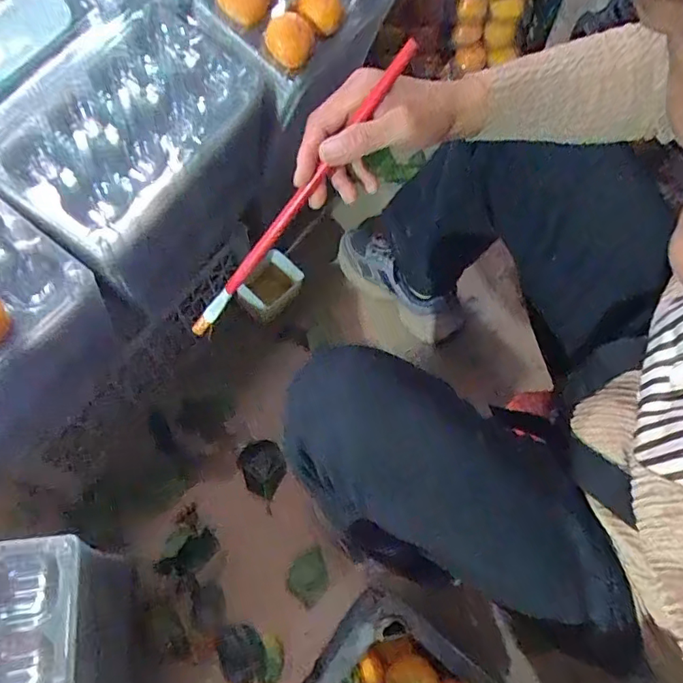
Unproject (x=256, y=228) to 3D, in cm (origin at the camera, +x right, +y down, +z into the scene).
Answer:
(-13.5, -18.0, 82.4)

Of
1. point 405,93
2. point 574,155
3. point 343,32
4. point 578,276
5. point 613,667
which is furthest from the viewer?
point 343,32

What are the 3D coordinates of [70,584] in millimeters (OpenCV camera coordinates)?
(-238, 214, 453)

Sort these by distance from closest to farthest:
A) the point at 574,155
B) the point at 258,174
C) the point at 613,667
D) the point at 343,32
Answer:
the point at 613,667
the point at 574,155
the point at 343,32
the point at 258,174

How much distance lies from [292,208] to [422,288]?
45.1 cm

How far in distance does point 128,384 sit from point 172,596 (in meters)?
0.291

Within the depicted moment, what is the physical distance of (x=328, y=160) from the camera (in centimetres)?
34.5

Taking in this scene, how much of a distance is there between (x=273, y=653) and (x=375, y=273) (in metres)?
0.581

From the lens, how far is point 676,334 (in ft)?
1.023

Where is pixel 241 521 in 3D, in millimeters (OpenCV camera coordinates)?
(-143, 259, 742)

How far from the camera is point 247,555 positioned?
2.396ft

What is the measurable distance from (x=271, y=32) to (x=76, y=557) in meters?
0.555

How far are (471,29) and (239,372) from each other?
0.773 metres

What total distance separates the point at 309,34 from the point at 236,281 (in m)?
0.351

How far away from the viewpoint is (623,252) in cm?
47.9

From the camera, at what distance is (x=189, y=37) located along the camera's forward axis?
1.778 ft

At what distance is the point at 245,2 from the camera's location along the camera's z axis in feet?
1.874

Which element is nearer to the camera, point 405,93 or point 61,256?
point 405,93

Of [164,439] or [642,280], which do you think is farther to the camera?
[164,439]

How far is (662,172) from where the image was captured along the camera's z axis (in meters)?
0.452

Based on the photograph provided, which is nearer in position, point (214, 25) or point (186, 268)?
point (214, 25)

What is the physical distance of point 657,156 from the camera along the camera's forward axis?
0.445m

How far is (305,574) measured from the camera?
0.733 meters
